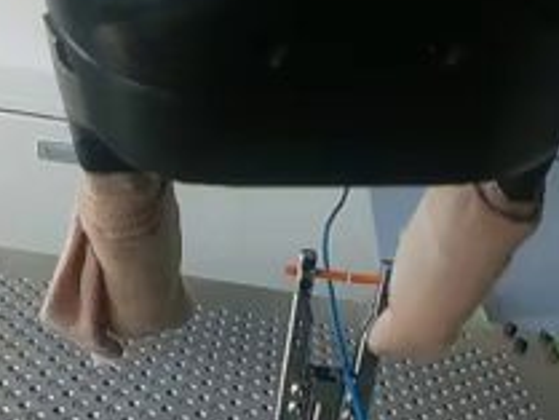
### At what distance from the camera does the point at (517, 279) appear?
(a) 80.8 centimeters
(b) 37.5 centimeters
(a) 80.8 centimeters

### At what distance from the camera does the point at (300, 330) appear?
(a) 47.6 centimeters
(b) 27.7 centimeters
(b) 27.7 centimeters

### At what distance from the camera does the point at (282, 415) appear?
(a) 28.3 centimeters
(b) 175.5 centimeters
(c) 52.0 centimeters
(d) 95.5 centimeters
(a) 28.3 centimeters

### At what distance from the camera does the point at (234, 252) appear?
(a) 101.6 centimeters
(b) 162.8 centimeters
(a) 101.6 centimeters

